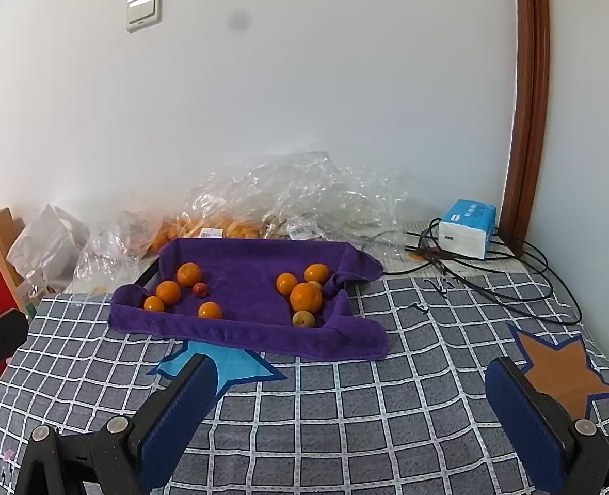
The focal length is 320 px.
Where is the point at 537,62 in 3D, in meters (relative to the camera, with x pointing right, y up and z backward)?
(0.439, 0.382, -0.424)

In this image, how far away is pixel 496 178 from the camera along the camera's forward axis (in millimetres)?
599

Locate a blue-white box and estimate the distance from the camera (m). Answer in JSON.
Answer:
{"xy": [467, 228], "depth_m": 0.487}

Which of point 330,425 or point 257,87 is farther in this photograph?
point 257,87

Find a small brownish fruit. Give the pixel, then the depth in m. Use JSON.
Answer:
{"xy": [303, 319], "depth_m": 0.372}

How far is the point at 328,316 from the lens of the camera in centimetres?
39.0

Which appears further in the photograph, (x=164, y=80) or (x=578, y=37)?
(x=164, y=80)

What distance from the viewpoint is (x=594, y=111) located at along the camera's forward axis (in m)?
0.318

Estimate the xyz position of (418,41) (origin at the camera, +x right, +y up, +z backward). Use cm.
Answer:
(20.0, 40.1, -49.0)

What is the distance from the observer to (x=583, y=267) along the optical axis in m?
0.385

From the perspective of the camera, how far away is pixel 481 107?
53.4 centimetres

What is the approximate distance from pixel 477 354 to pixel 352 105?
483 mm

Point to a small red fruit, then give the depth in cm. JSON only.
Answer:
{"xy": [199, 288], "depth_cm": 45.3}

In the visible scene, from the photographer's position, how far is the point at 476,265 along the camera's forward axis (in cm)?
48.3

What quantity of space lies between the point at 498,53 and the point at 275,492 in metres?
0.782

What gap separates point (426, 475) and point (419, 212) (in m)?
0.545

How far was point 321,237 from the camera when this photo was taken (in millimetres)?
553

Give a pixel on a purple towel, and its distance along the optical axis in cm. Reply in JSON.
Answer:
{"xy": [242, 272], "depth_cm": 50.8}

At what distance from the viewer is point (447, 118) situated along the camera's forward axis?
555 millimetres

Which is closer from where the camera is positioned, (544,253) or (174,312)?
(174,312)

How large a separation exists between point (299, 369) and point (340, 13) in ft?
1.956
